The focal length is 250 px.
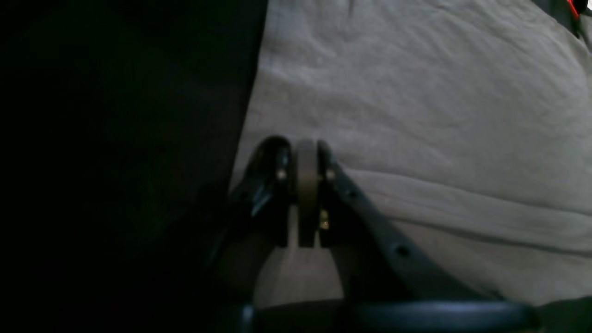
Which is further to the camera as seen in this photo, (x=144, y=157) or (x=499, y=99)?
(x=499, y=99)

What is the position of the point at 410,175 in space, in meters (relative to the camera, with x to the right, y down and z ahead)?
(0.083, 0.005, 0.189)

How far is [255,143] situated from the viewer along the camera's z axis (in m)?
0.163

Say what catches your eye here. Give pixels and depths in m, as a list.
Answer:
- doubled hem ridge (462,194): 0.200 m

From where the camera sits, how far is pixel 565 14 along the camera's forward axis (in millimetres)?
336

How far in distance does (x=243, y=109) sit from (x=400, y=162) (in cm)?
12.1

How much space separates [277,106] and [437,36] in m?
0.189

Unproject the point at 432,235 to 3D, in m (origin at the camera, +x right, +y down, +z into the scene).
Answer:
(0.094, 0.047, 0.178)

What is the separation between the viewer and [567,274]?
0.218 metres

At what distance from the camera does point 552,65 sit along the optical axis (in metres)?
0.298

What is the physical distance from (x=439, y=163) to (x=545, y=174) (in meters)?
0.136

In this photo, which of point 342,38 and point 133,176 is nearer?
point 133,176

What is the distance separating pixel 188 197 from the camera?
14.4cm

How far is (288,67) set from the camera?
0.183m

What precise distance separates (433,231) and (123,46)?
0.778 ft

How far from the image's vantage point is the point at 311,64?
18.9cm

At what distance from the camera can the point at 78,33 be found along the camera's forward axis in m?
0.145

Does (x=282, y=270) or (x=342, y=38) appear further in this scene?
(x=342, y=38)
